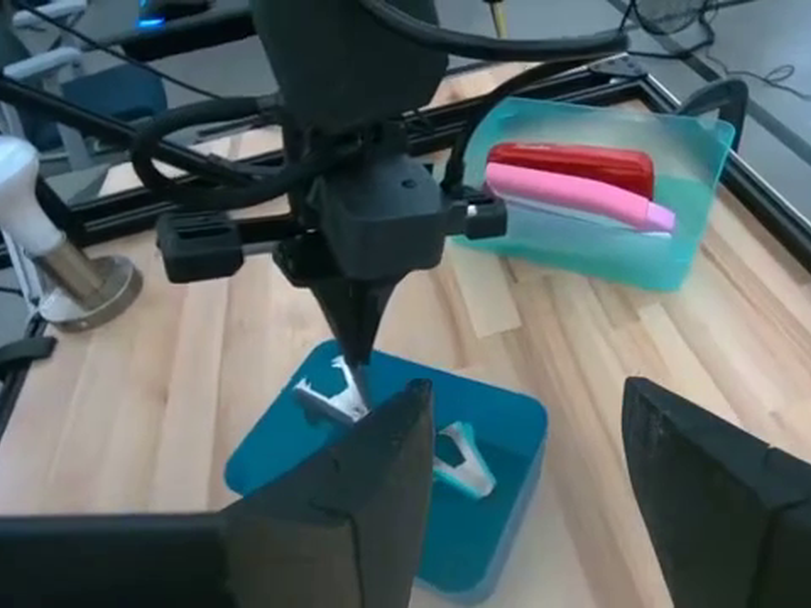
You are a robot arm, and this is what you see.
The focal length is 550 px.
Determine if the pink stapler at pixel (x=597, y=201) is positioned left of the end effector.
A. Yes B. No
B.
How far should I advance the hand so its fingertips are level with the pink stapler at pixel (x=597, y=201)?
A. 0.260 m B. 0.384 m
B.
